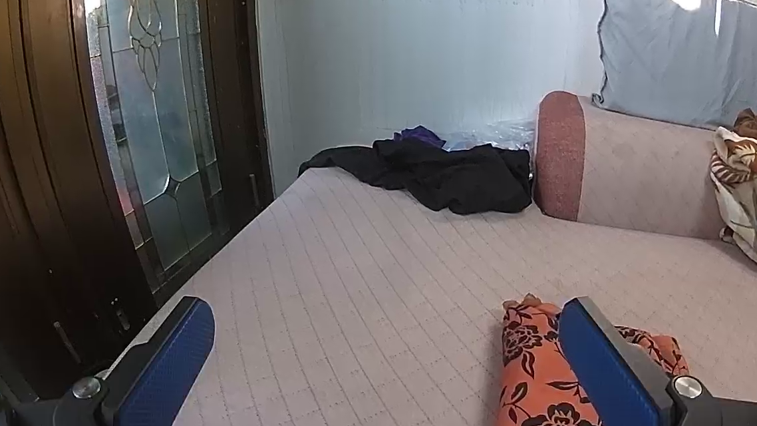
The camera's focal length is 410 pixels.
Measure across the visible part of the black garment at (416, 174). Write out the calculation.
Actual size ≈ 12.5 cm
Edges: (414, 197), (419, 141)
Size in the image = sqrt((419 - 414)^2 + (197 - 141)^2) = 56 px
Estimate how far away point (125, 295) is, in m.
0.80
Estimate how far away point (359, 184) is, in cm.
90.7
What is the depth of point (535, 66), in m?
1.02
